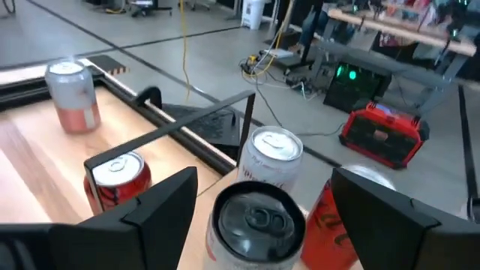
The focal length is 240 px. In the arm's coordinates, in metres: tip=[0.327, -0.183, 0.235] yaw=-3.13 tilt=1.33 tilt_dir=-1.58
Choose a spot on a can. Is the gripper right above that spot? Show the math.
Can: at (256, 228)
Spot straight below the gripper: (254, 228)
Offset right in the picture ≈ 0.000 m
Offset up in the picture ≈ 0.000 m
Picture right, in the arm's axes = (cos(yaw), sin(yaw)) = (cos(-3.13), sin(-3.13)) = (-1.000, -0.012)
Picture up, in the arm's axes = (-sin(yaw), cos(yaw)) = (0.012, -1.000)
Move = offset right × picture right + offset up × picture up = 0.000 × (-1.000, -0.012) + 0.000 × (0.012, -1.000) = (0.000, 0.000) m
New position = tip + move = (0.327, -0.183) + (0.000, 0.000) = (0.327, -0.183) m
Length of the move = √(0.000² + 0.000²) = 0.000 m
Lined up (within 0.02 m)? 0.000 < 0.02, so yes
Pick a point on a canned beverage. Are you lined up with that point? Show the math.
Canned beverage: at (69, 79)
Spot straight below the gripper: (254, 228)
Offset right in the picture ≈ -0.286 m
Offset up in the picture ≈ 0.293 m
Picture right, in the arm's axes = (cos(yaw), sin(yaw)) = (cos(-3.13), sin(-3.13)) = (-1.000, -0.012)
Picture up, in the arm's axes = (-sin(yaw), cos(yaw)) = (0.012, -1.000)
Move = offset right × picture right + offset up × picture up = -0.286 × (-1.000, -0.012) + 0.293 × (0.012, -1.000) = (0.290, -0.290) m
New position = tip + move = (0.327, -0.183) + (0.290, -0.290) = (0.617, -0.473) m
Length of the move = √(0.290² + (-0.290)²) = 0.410 m
Lined up (within 0.02 m)? 0.410 ≥ 0.02, so no
